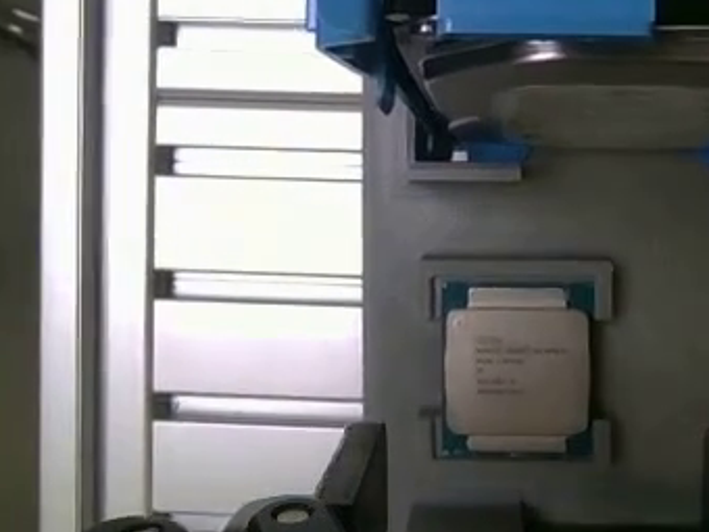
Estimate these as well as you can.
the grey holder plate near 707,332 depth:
23.8 centimeters
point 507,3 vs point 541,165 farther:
point 541,165
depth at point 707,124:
16.9 centimeters
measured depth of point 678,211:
23.6 centimeters
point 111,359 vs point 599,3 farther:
point 111,359
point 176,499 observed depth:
28.0 centimeters
